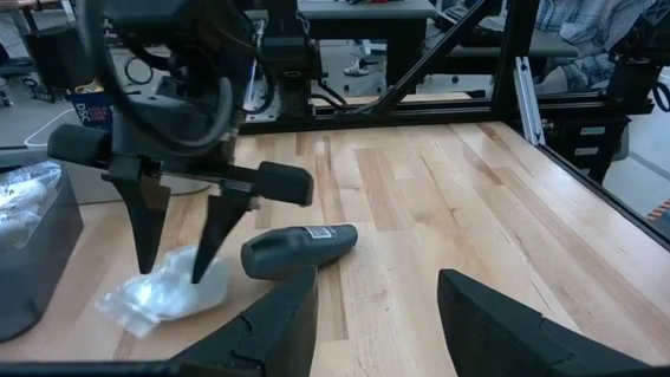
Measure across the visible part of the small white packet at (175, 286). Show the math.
Physical span ≈ 10.2 cm
Opposite edges: (108, 315), (227, 264)
Span in the image = √((227 - 108)² + (315 - 264)²) = 129 px
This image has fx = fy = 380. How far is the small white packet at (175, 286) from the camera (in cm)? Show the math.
Distance from the camera = focal length × physical span / span in the image = 380 × 10.2 / 129 = 30.0 cm
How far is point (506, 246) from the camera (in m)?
0.375
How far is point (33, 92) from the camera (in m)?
3.533
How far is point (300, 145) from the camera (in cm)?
59.5
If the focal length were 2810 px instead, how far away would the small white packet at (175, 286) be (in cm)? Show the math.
Distance from the camera = focal length × physical span / span in the image = 2810 × 10.2 / 129 = 222.2 cm
